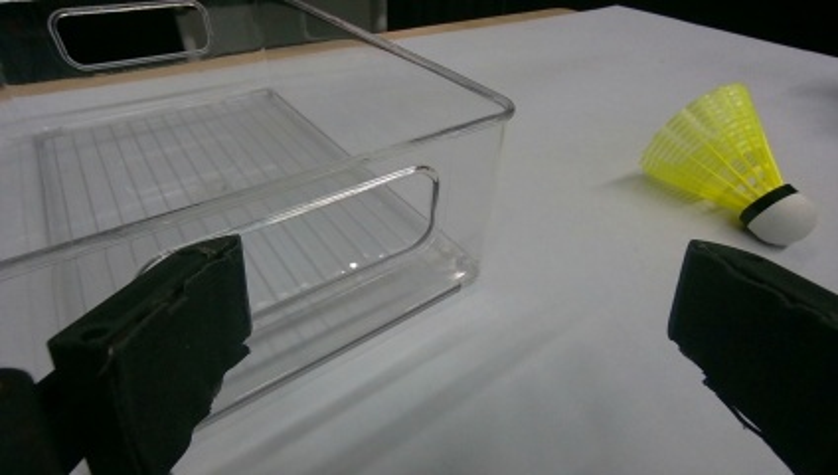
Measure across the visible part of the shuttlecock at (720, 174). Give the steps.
True size ≈ 7.2 cm
Edge pixels: (684, 110), (753, 232)
Apparent size = √((753 − 684)² + (232 − 110)²) = 140 px
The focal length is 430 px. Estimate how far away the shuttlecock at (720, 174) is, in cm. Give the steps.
Distance from the camera = focal length × true size ÷ apparent size = 430 × 7.2 ÷ 140 = 22.1 cm
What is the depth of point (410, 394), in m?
0.15
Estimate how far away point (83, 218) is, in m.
0.21
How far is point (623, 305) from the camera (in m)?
0.18
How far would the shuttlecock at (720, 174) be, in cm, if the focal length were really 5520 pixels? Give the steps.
Distance from the camera = focal length × true size ÷ apparent size = 5520 × 7.2 ÷ 140 = 283.9 cm
